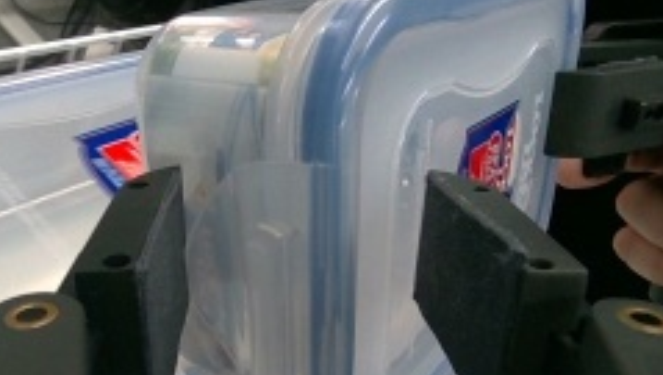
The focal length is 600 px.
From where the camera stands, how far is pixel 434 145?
12.7 cm

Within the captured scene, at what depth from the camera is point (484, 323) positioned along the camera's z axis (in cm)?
8.8

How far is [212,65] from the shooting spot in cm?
10.9

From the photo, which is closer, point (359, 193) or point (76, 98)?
point (359, 193)

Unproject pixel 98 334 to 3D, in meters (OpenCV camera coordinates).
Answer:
(-0.031, 0.020, 0.077)

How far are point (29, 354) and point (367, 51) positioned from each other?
0.217 ft

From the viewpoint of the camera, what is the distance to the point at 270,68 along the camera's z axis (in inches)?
3.97

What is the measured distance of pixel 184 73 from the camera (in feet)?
0.375

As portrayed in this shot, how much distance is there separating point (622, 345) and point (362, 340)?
5.8 centimetres

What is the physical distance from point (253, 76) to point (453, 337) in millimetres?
54

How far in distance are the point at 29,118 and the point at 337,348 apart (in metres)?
0.130

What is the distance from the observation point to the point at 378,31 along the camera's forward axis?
0.326 feet

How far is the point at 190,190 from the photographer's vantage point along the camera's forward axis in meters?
0.121

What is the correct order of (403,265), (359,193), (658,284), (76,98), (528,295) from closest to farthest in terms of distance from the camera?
(528,295) < (359,193) < (403,265) < (76,98) < (658,284)

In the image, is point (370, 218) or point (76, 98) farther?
point (76, 98)

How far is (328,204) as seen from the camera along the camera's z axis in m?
0.100

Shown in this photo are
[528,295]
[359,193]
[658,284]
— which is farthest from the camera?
[658,284]

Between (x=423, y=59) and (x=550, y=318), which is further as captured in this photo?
(x=423, y=59)

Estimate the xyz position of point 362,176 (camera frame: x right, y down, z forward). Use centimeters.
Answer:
(0.5, -0.2, 10.4)

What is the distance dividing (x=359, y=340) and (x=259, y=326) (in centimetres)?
2.0

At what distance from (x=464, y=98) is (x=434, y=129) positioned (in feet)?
0.049

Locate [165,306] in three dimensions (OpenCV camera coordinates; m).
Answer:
(-0.026, 0.018, 0.090)

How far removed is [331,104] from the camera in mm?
96
